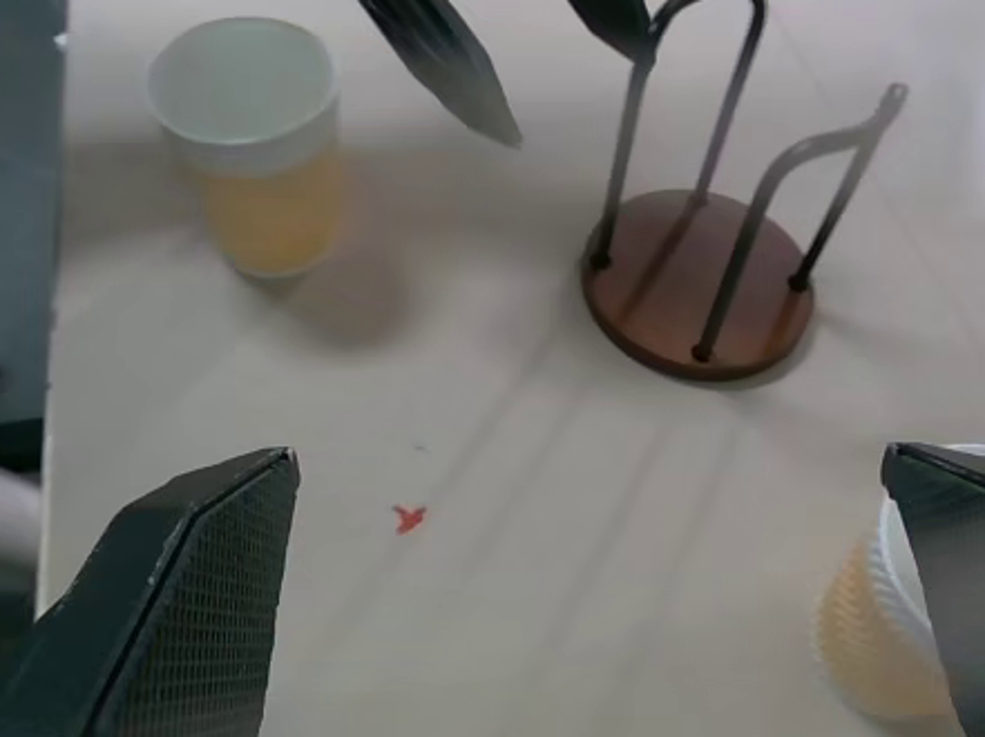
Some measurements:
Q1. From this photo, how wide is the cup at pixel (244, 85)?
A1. roughly 2.3 inches

